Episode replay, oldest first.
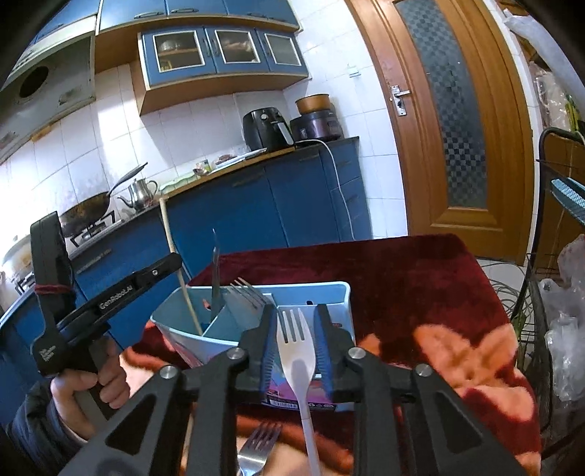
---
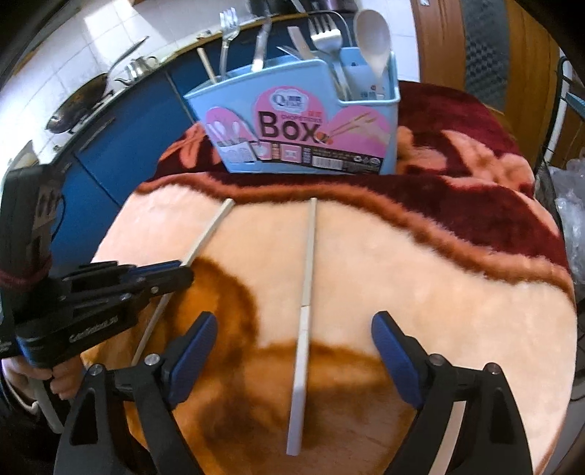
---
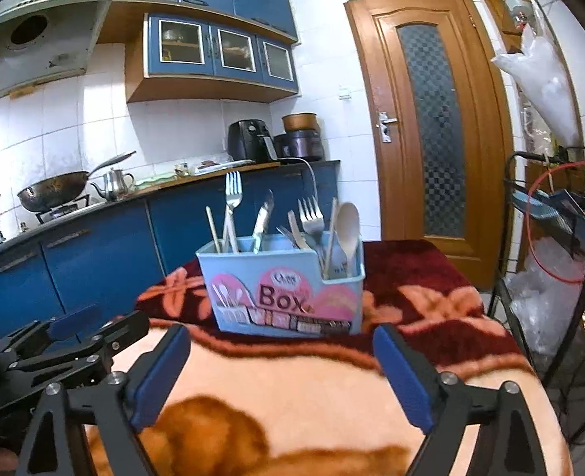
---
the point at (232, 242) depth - 321 mm
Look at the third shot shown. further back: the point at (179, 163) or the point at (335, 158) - the point at (335, 158)
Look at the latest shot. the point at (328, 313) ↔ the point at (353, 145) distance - 1468 mm
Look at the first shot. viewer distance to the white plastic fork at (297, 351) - 135 mm
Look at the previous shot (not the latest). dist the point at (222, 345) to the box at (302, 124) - 174 mm
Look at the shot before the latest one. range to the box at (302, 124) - 157 mm
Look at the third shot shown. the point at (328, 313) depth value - 268 mm
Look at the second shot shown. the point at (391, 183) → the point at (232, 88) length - 153 mm
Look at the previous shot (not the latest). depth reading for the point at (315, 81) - 121 mm
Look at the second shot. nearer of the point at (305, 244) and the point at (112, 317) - the point at (112, 317)
